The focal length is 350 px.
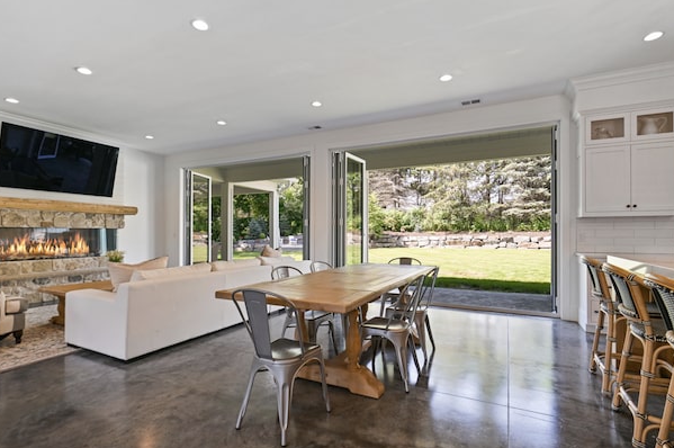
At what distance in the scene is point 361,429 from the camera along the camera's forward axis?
6.84 ft

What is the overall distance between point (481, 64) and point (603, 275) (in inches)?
94.6

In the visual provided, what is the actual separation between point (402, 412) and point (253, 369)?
1.01m

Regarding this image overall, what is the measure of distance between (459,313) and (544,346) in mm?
1479

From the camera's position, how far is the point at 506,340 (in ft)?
12.2

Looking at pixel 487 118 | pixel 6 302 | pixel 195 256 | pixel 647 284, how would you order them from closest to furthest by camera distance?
pixel 647 284 < pixel 6 302 < pixel 487 118 < pixel 195 256

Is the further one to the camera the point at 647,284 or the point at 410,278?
the point at 410,278

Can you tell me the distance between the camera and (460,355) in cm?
329

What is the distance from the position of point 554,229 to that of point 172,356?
4.79 m

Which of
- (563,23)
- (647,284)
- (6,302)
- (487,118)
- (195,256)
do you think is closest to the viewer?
(647,284)

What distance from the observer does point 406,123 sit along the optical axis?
546 cm

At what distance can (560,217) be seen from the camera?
4400mm

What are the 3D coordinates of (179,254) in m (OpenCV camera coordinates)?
(-3.51, 0.69, 7.83)

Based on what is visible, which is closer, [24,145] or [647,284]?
[647,284]

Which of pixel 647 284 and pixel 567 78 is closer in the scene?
pixel 647 284

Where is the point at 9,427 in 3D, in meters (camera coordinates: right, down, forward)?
(-1.99, 1.24, 2.15)

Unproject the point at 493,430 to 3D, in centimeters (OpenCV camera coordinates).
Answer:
(94, 124, 206)

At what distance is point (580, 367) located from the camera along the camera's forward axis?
9.65 ft

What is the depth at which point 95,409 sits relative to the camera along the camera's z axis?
2356mm

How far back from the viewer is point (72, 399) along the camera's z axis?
2.49m

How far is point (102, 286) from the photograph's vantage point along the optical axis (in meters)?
4.37

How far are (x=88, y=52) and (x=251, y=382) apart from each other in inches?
141

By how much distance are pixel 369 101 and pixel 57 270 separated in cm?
587
